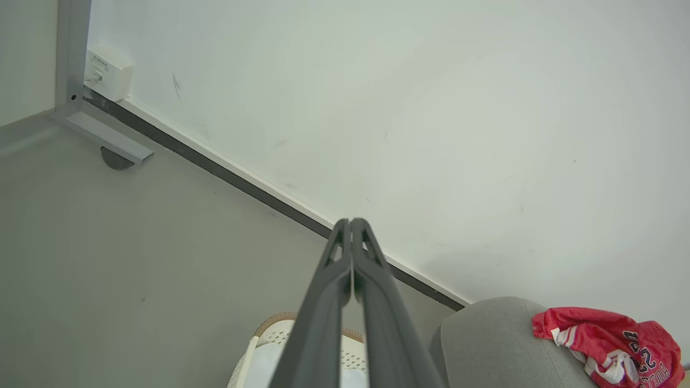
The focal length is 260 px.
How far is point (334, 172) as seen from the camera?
696mm

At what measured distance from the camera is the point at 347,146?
654mm

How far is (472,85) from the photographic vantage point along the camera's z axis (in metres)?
0.550

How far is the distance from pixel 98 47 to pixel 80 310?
55.4cm

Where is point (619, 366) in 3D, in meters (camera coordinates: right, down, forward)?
(0.469, 0.278, 0.419)

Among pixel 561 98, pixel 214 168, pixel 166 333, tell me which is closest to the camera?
pixel 166 333

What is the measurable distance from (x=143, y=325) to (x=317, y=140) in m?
0.505

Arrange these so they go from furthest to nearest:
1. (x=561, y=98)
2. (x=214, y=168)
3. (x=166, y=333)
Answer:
(x=214, y=168) > (x=561, y=98) > (x=166, y=333)

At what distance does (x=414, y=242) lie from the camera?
31.87 inches

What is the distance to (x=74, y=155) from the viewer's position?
0.529m

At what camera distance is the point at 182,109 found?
63.3cm

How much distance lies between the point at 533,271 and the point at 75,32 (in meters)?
1.261

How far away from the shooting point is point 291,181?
72.5 centimetres

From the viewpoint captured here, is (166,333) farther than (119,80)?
No

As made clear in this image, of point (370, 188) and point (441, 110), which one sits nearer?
point (441, 110)

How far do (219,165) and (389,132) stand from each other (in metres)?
0.458

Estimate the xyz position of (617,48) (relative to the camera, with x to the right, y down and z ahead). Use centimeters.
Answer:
(53.6, -31.1, 48.3)

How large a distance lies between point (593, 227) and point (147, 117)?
48.55 inches

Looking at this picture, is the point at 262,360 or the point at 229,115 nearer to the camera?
the point at 262,360

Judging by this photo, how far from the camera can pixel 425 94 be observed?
22.41 inches

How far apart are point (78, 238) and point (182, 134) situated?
33.1 cm

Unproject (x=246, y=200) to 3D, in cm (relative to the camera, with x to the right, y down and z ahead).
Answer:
(-28.0, -1.4, 73.8)

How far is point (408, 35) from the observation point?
1.673ft
